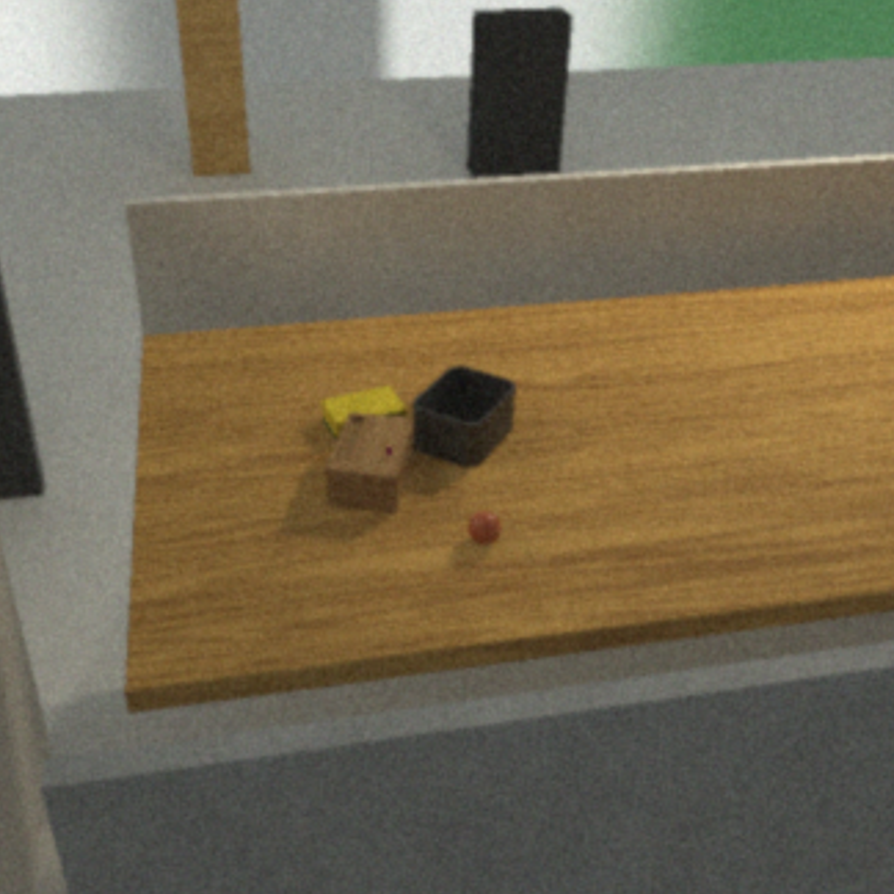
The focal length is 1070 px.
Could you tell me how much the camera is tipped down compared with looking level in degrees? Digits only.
34
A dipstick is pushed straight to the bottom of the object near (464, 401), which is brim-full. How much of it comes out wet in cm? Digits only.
5.5
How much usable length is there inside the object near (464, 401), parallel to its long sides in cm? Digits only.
10.6
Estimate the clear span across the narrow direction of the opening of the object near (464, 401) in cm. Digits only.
8.2
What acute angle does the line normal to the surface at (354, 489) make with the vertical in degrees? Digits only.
90
